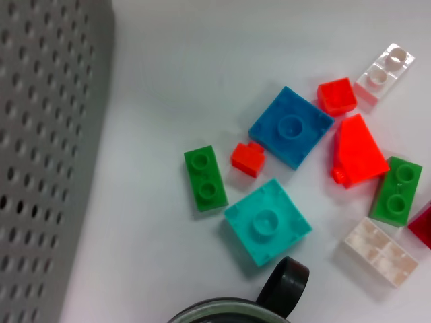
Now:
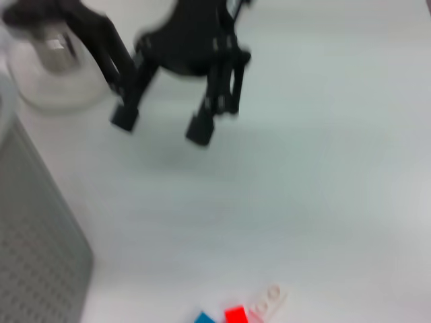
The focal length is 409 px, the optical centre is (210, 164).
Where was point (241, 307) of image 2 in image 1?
[345, 77]
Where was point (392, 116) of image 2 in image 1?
out of view
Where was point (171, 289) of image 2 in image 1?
[232, 56]
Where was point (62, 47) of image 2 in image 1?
out of view
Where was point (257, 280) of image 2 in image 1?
[364, 43]
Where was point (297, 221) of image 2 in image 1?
out of view
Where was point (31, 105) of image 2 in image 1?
out of view
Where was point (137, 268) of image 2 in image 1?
[179, 28]
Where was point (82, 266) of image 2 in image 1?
[97, 10]
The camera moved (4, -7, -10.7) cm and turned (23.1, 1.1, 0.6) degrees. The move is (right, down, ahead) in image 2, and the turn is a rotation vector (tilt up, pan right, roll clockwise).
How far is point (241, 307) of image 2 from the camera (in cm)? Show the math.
In image 1: (345, 77)
Lens distortion: small
Corrected for the turn = (345, 77) rotated by (-23.1, -1.1, -0.6) degrees = (336, 243)
Shift in x = 336 - 241 = 95 px
Pixels from centre = 336 - 210 = 126 px
Depth = (focal length * move right - pixels from centre * move ahead) / shift = (409 * 4 - 126 * (-10.7)) / 95 = (1636 - (-1348.2)) / 95 = 2984.2 / 95 = 31.4 cm
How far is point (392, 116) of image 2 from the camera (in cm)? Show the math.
In image 1: out of view, so can't triangulate
Depth by eye: about 44.2 cm
